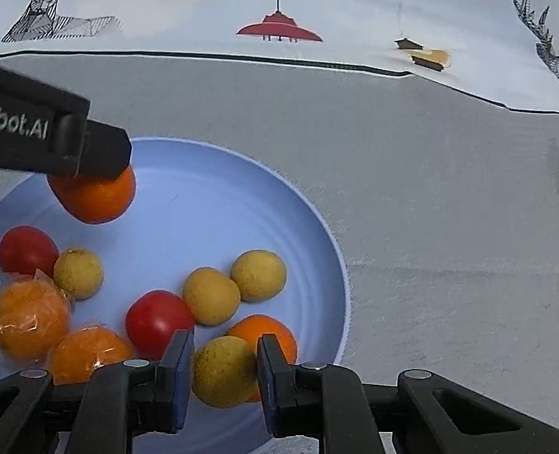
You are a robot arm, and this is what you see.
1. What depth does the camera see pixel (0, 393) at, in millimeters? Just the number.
75
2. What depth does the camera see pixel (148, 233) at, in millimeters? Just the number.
258
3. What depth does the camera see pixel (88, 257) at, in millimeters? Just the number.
220
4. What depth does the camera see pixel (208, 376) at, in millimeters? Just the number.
136
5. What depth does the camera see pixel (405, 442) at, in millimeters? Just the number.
85
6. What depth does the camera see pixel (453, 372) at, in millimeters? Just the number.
235
